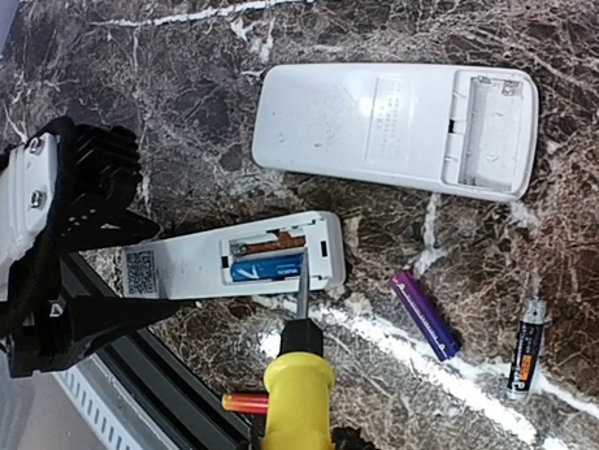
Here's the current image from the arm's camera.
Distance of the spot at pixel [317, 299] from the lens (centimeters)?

21.7 centimetres

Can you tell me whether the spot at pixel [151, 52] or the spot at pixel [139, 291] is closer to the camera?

the spot at pixel [139, 291]

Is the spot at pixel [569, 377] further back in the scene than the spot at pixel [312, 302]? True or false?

false

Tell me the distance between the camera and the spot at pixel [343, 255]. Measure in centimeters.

21.0 centimetres

